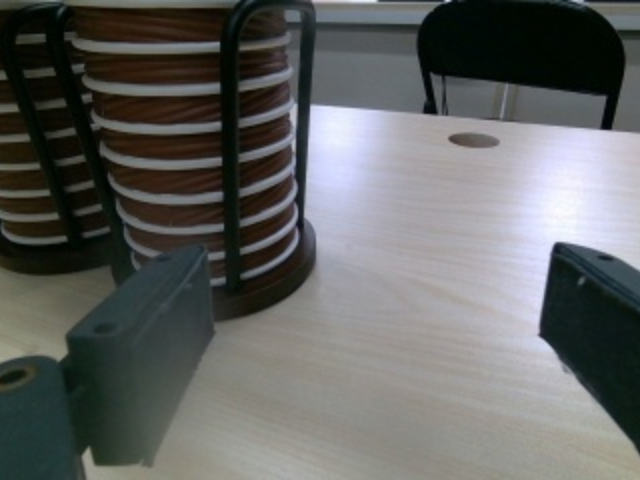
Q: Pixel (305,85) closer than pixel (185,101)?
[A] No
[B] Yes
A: A
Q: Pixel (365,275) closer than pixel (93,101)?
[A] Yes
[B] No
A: B
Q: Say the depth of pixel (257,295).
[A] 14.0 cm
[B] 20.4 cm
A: B
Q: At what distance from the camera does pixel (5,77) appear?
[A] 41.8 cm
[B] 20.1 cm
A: B
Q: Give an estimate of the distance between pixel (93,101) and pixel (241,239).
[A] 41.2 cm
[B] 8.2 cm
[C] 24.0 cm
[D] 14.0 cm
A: B
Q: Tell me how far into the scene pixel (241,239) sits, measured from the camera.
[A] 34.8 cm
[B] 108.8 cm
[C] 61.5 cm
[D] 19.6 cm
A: D
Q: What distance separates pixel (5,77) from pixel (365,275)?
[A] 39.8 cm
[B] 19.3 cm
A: B
